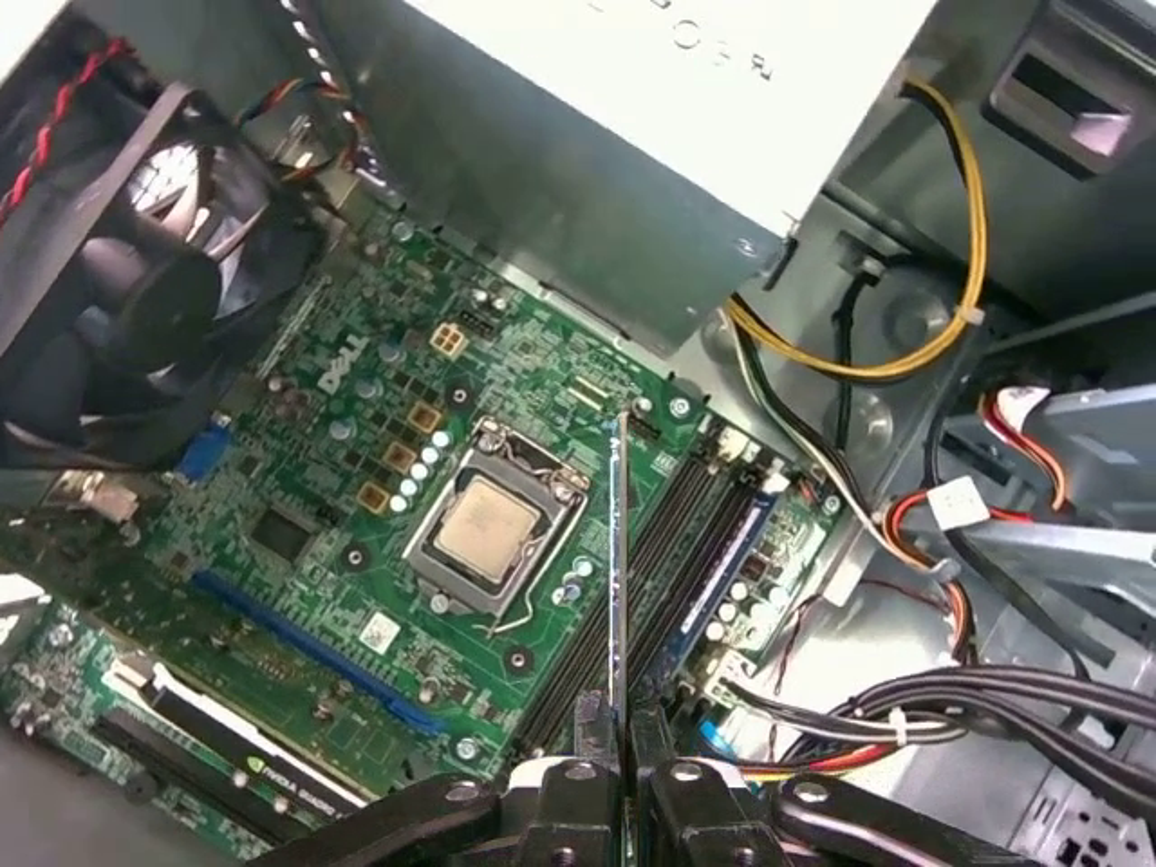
Input: In the actual world, the fan at pixel (x=109, y=291) is how far from the power supply at pixel (x=596, y=127)? Round it. Write numbers in words.
Output: twelve centimetres
Input: In the actual world, the black memory sockets at pixel (x=672, y=524) is how far from the blue strip at pixel (x=734, y=553)? Round it. Write numbers in words.
Output: three centimetres
Input: From the camera's point of view, which is nearer: the black memory sockets or the fan?
Output: the fan
Input: Compare the processor socket with the power supply: which one is closer to the camera?
Output: the power supply
